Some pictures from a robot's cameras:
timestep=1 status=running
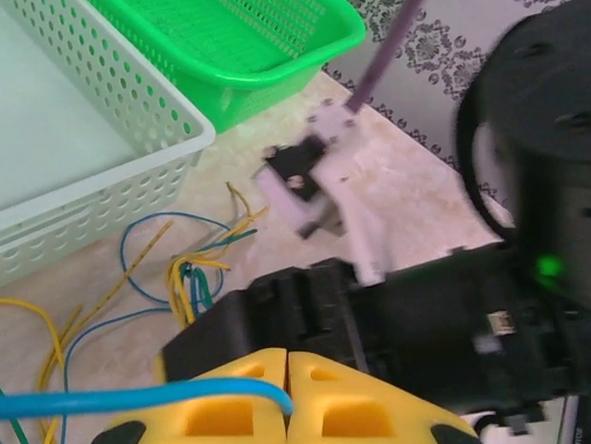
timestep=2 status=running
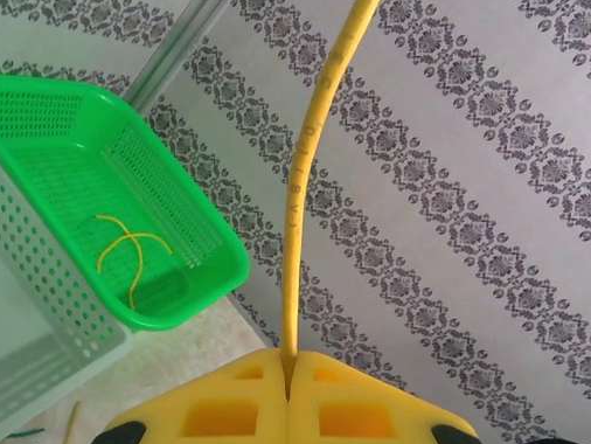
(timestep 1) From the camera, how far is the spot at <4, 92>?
366 millimetres
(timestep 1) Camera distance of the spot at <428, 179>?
527 millimetres
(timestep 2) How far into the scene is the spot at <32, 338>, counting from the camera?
466 millimetres
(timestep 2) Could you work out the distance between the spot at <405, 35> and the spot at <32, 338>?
592 millimetres
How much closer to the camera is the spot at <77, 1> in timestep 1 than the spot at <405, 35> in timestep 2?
279 millimetres
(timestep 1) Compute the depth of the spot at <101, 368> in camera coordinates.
273 millimetres
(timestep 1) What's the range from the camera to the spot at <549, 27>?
109 millimetres
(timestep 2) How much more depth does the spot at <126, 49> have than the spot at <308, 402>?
633 millimetres
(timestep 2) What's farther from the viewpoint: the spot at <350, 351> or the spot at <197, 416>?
The spot at <350, 351>
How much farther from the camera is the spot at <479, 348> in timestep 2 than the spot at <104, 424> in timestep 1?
427 millimetres
